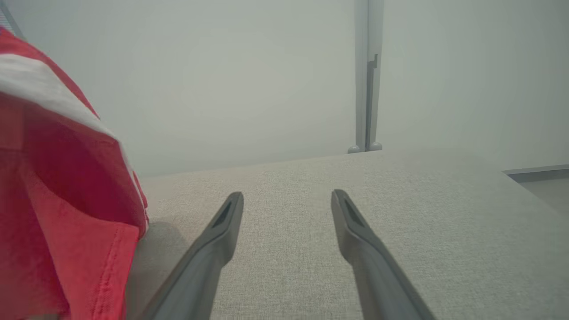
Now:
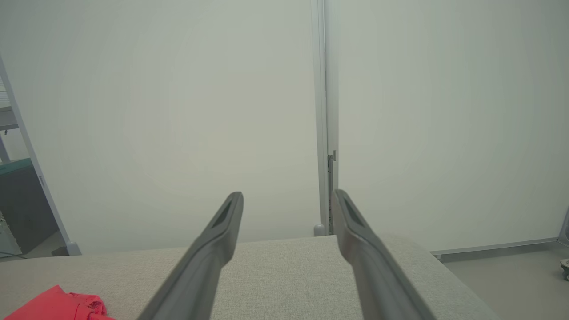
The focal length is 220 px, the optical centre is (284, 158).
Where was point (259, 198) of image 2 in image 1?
[289, 120]
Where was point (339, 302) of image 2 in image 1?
[395, 207]
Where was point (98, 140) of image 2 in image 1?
[113, 68]
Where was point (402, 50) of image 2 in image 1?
out of view
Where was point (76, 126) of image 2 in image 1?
[88, 55]
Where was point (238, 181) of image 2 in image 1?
[266, 103]
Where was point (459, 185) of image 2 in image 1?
[524, 93]
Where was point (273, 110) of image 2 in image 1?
[300, 9]
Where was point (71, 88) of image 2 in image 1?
[72, 10]
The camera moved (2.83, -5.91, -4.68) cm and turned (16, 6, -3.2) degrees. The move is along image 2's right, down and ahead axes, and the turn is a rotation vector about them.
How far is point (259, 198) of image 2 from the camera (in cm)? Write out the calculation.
In image 1: (289, 120)
Lens distortion: small
With the camera's turn undone = (289, 120) rotated by (-16, -6, 3.2) degrees = (266, 182)
Disparity in y = 182 - 198 = -16 px
Pixels from centre = 182 - 158 = 24 px
Depth = (focal length * move down - pixels from centre * move ahead) / disparity = (220 * (-5.91) - 24 * (-4.68)) / (-16) = (-1300.2 - (-112.32)) / (-16) = -1187.88 / (-16) = 74.2 cm
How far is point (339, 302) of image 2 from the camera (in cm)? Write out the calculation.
In image 1: (395, 207)
Lens distortion: small
With the camera's turn undone = (395, 207) rotated by (-16, -6, 3.2) degrees = (373, 280)
Disparity in x = 373 - 339 = 34 px
Pixels from centre = 373 - 284 = 89 px
Depth = (focal length * move right - pixels from centre * move ahead) / disparity = (220 * 2.83 - 89 * (-4.68)) / 34 = (622.6 - (-416.52)) / 34 = 1039.12 / 34 = 30.6 cm
